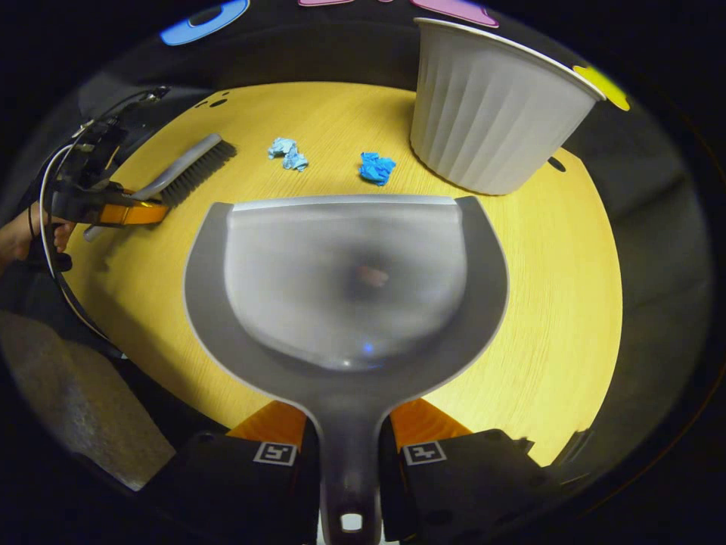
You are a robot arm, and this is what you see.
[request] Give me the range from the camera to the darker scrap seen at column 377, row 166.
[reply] That's 10.5 in.
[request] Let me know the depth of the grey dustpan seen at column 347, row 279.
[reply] 6.2 in from the camera.
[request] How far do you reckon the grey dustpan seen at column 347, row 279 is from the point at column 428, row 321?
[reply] About 2.4 in apart.
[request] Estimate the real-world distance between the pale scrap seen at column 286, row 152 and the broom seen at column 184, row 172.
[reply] Roughly 6.3 in in a straight line.
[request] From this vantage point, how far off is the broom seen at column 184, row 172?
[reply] 9.9 in.
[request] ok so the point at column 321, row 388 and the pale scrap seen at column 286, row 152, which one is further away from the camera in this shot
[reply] It would be the pale scrap seen at column 286, row 152.
